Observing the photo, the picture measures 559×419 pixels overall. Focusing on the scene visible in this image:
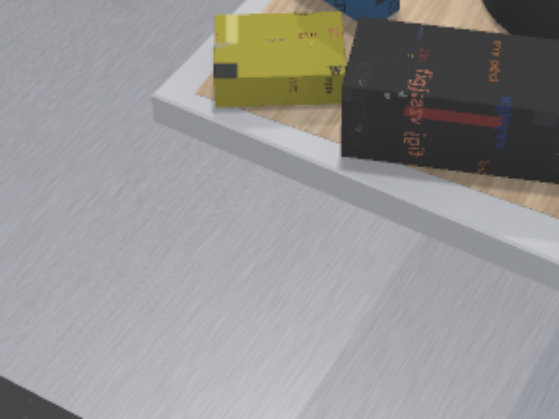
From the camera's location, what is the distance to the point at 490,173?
866 mm

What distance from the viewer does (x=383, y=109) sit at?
84.2 cm

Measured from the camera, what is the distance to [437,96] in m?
0.825

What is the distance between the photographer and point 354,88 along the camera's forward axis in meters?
0.833

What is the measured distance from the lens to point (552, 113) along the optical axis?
2.671 feet

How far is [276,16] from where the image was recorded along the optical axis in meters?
0.940

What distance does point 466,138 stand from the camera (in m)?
0.846
